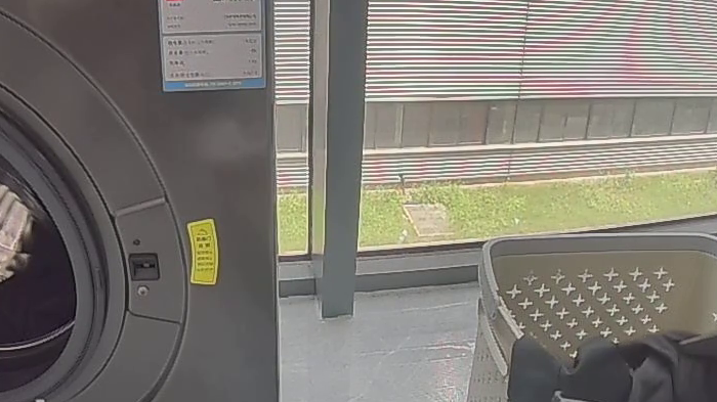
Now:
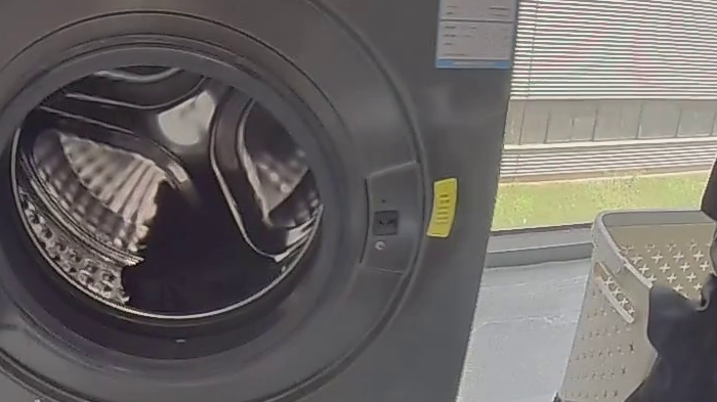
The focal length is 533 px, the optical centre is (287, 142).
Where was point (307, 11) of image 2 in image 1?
[13, 35]
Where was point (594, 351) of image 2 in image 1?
[481, 399]
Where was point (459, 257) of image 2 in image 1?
[238, 303]
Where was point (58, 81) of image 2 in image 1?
out of view
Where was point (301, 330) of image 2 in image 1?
[80, 374]
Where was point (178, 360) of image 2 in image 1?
out of view
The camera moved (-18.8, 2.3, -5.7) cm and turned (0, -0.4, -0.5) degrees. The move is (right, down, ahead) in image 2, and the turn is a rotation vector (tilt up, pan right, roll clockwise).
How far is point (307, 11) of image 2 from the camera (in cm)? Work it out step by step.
Match in image 1: (13, 35)
Lens distortion: too large to triangulate
Estimated depth ≈ 37.6 cm
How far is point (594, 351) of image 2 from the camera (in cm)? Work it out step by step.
Match in image 1: (481, 399)
Lens distortion: too large to triangulate
Estimated depth ≈ 64.3 cm
